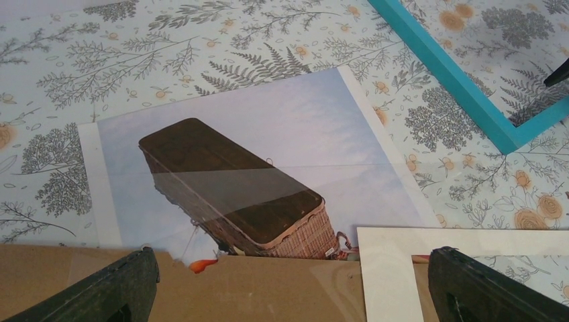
**From this vantage point, how far off is the floral cloth near (103, 62)? I need it in centimetres.**
30.5 cm, roughly.

**how far sideways is the floral cloth near (103, 62) from the tool tip
I need it in centimetres.**
It's 19.8 cm left.

**Check the wrist cam and decide if the hand goes up or down to aim at the floral cloth near (103, 62).**
It's up.

